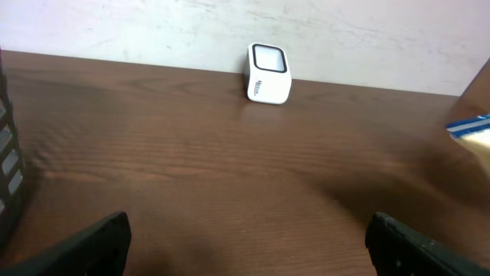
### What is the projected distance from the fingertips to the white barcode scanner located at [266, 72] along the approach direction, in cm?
42.6 cm

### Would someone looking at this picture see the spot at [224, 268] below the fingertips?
yes

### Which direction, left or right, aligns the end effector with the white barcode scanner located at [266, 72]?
right

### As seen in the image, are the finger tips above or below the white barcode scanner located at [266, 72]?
below

